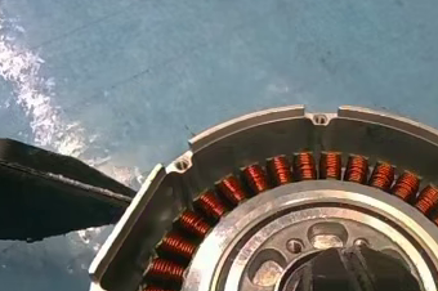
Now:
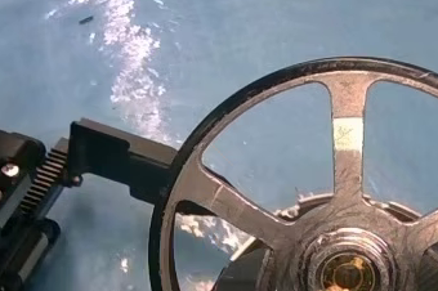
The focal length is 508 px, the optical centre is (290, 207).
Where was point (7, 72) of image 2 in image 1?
out of view
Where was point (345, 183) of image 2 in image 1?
moved
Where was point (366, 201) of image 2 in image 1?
moved
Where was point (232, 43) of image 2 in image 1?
out of view
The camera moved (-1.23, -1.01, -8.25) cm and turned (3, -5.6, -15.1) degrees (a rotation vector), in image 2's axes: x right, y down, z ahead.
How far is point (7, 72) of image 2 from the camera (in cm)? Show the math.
Same point in image 1: out of view, so can't triangulate
Depth by eye ~ 28.4 cm
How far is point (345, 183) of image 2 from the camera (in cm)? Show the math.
Same point in image 1: it moved, so can't triangulate
Depth by eye ~ 10.0 cm
